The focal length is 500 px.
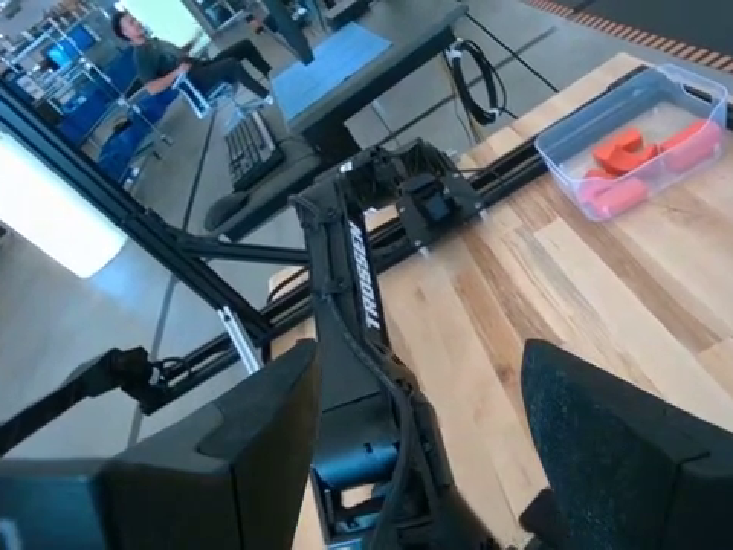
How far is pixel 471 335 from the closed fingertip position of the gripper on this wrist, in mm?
537

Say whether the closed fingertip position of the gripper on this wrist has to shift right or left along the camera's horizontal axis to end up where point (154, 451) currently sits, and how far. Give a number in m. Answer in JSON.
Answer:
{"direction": "left", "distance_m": 0.040}

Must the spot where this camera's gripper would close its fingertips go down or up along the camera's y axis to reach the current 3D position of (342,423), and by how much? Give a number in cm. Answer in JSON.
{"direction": "down", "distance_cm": 6.9}

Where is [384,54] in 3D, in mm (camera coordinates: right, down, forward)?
(39, -473, 1059)

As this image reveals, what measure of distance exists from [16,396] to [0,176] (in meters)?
1.78

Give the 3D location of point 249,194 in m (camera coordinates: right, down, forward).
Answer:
(-0.273, -0.189, 1.173)

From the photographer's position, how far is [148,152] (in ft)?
17.80

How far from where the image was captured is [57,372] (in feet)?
11.27

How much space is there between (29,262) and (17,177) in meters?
1.69

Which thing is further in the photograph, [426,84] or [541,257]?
[426,84]

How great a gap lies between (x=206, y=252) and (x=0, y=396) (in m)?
3.94

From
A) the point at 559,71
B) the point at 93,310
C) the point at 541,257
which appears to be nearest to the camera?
the point at 541,257

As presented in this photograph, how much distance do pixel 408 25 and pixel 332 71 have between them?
0.20 m

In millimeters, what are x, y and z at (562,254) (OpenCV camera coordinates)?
(255, -27, 632)

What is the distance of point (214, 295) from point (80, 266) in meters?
4.45

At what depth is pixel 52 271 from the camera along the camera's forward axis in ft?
16.65

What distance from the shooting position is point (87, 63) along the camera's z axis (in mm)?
4770

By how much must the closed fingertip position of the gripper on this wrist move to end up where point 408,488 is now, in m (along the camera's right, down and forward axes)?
(0.011, 0.102, 0.171)

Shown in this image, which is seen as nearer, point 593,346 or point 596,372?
point 596,372

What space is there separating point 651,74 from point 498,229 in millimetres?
305

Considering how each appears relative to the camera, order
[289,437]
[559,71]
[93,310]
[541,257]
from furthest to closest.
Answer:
[93,310] > [559,71] > [541,257] > [289,437]

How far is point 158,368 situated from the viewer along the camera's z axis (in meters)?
0.93

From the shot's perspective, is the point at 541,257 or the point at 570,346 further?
the point at 541,257

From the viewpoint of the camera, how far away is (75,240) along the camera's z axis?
14.483ft

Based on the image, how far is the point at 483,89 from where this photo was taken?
64.33 inches

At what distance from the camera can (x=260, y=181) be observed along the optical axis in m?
1.20

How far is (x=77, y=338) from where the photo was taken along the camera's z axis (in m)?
3.67
